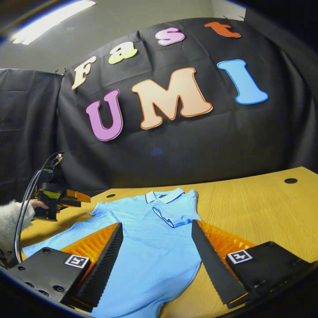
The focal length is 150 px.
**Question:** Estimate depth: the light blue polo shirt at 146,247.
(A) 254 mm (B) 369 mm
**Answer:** (A) 254 mm

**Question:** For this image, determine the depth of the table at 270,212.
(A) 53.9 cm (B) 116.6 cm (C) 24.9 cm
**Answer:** (C) 24.9 cm

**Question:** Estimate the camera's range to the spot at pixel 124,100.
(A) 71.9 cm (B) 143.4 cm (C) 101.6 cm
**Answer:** (A) 71.9 cm

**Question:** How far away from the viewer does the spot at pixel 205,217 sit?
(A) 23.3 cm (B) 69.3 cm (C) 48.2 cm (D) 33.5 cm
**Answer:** (D) 33.5 cm

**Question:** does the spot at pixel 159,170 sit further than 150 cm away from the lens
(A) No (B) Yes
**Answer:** (A) No

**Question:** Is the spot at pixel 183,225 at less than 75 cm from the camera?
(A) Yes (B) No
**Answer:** (A) Yes

